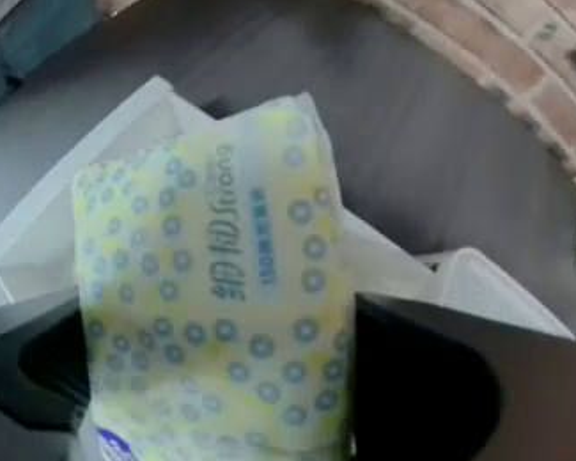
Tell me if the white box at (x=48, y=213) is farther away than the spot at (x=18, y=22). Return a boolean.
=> False
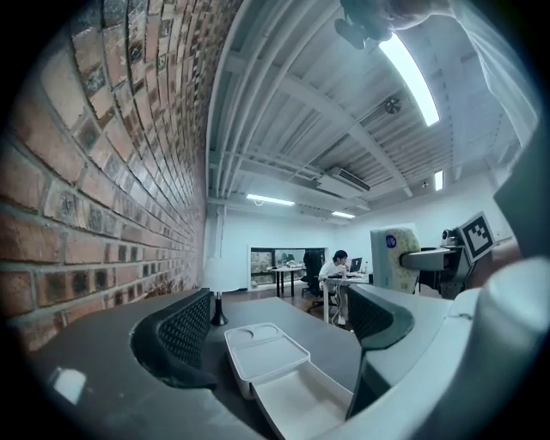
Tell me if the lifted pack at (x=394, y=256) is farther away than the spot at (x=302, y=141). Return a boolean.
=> False
